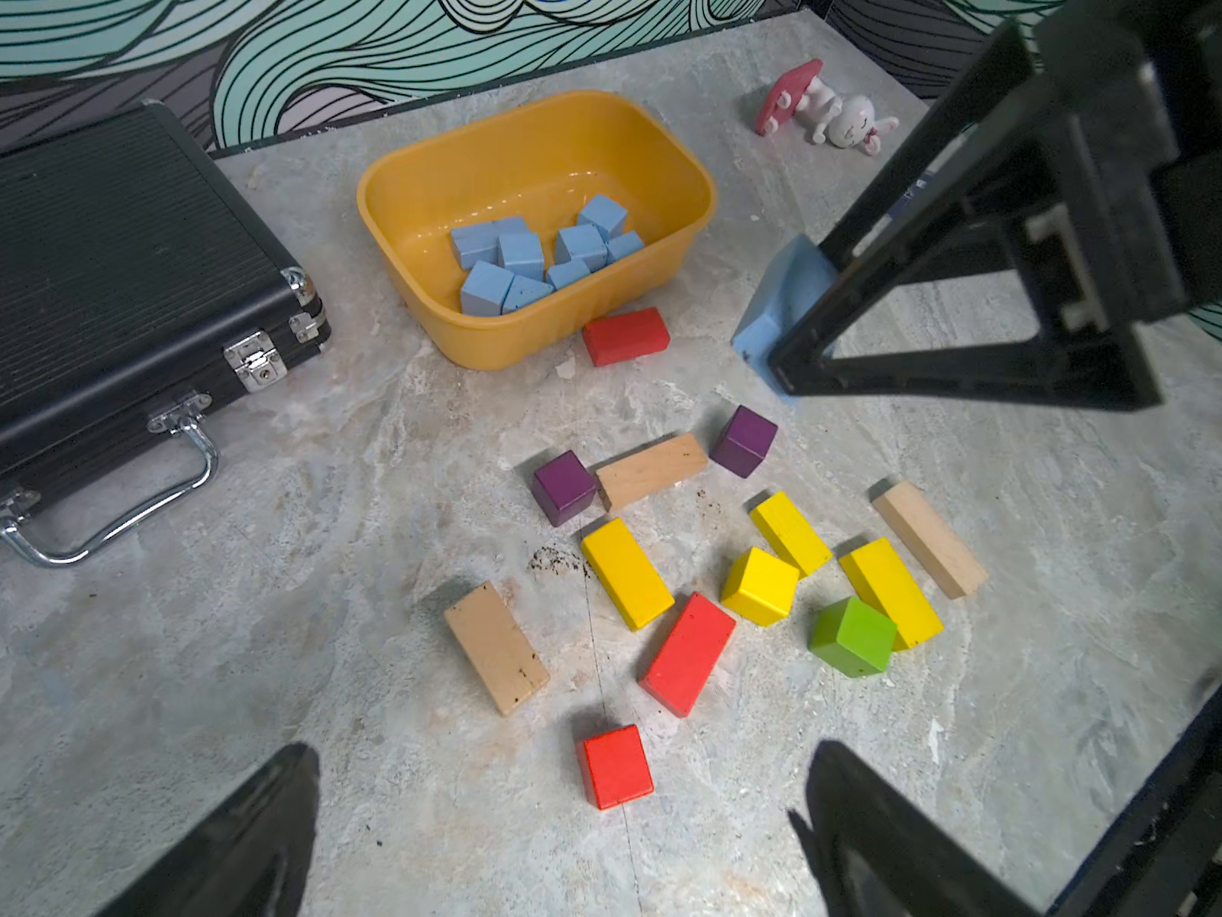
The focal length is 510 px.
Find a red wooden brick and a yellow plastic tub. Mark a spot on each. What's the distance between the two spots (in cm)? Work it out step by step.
Red wooden brick: at (680, 670), depth ≈ 28.6 cm
Yellow plastic tub: at (533, 160), depth ≈ 43.6 cm
Gap across the image ≈ 36.1 cm
Depth gap = 43.6 - 28.6 = 15.0 cm
Distance = sqrt(gap across the image^2 + depth gap^2) = sqrt(36.1^2 + 15.0^2) = 39.1 cm
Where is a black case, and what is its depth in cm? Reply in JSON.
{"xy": [54, 281], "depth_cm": 29.1}
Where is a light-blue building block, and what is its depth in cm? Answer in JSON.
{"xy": [487, 284], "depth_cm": 36.8}
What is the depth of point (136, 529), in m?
0.301
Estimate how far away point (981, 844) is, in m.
0.280
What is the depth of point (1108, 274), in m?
0.095
